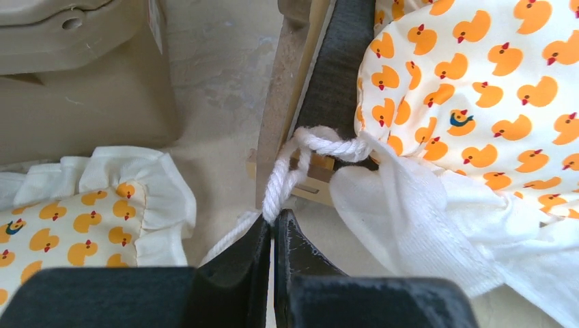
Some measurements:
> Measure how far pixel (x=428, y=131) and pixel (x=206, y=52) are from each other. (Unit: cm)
Estimated: 25.4 cm.
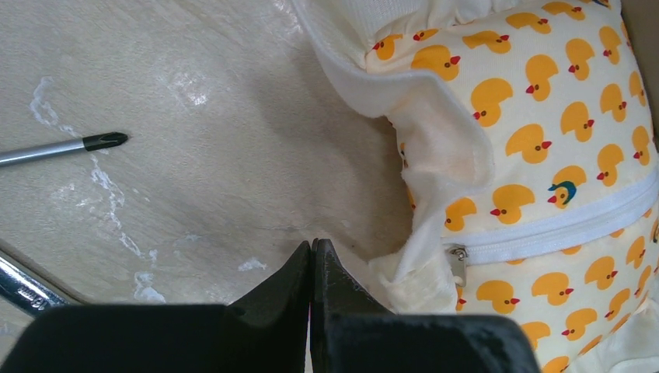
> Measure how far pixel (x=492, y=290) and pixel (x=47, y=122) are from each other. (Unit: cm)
Estimated: 19.4 cm.
